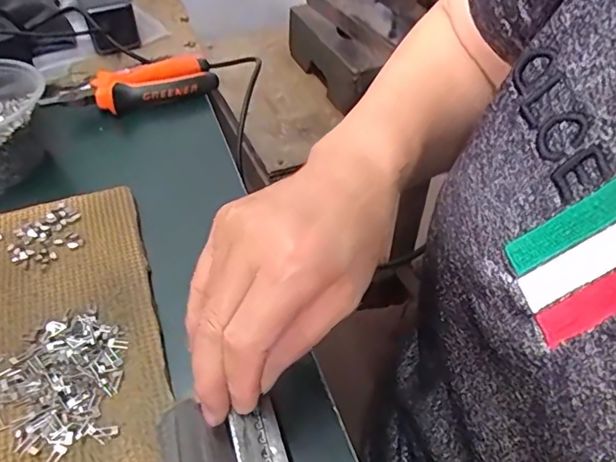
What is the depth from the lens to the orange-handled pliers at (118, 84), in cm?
50.3
